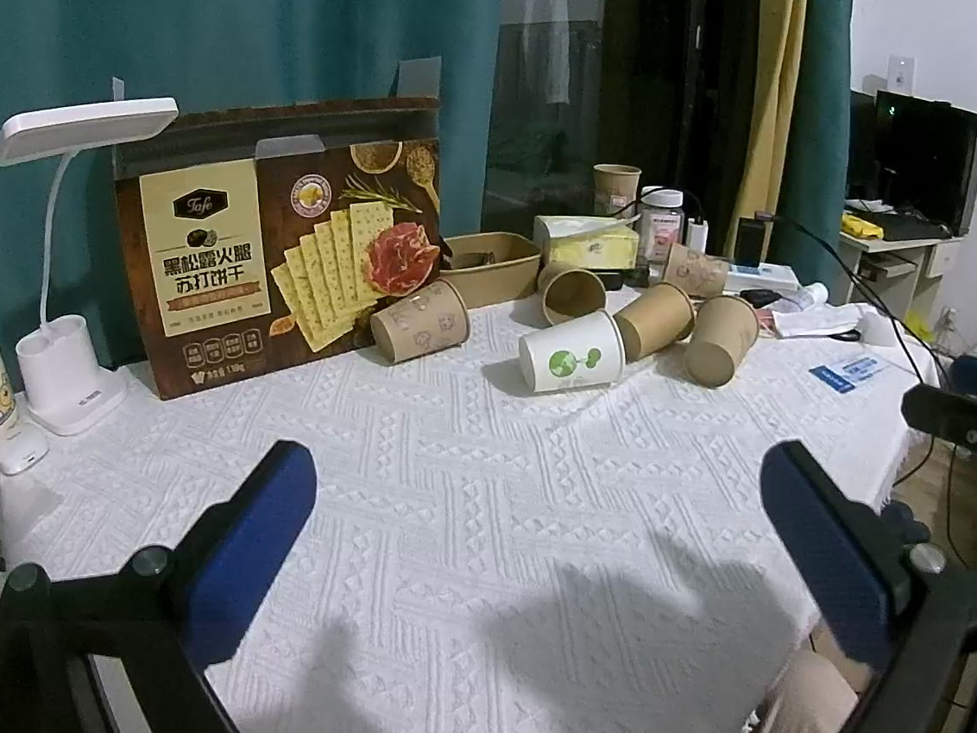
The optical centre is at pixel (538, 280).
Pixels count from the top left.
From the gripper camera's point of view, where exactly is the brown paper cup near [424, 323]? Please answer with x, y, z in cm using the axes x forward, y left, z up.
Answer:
(51.4, 11.0, -3.3)
